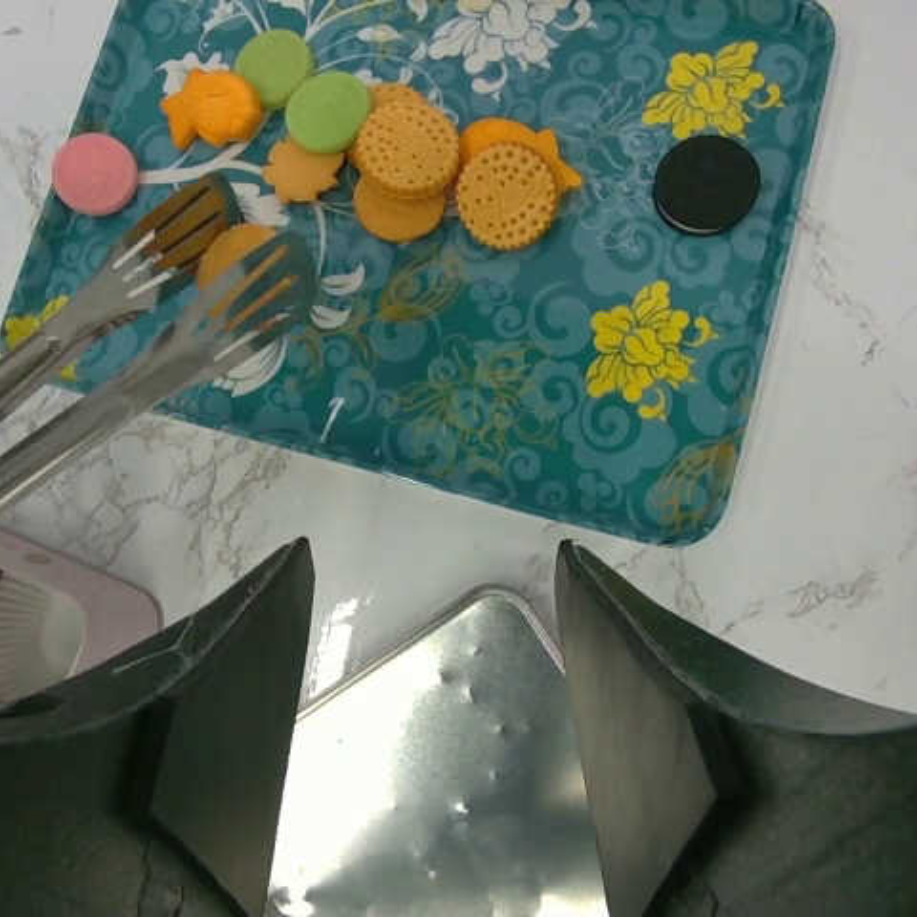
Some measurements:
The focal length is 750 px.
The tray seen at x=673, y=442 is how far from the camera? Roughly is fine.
33 centimeters
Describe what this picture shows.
A gripper's dark jaws are seen over a white marbled surface with a teal patterned tray of colourful cookie-like items, metal tongs, a shiny metal tray and part of a pink object.
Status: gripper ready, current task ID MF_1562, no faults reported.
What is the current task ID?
The current task ID is MF_1562.
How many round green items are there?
Two round green items.
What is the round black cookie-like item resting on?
It is resting on the teal tray with the floral pattern.
